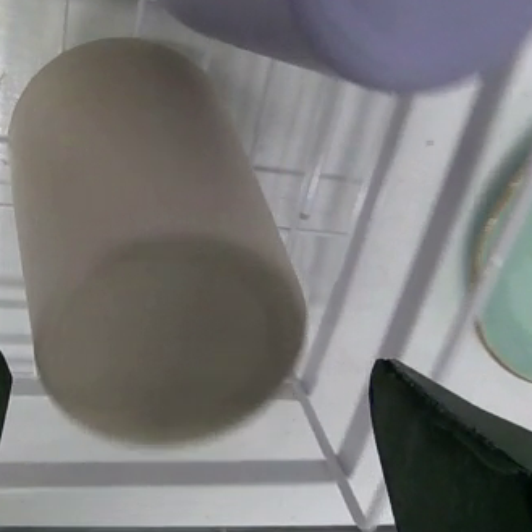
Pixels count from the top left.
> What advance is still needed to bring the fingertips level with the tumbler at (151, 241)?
0.6 cm
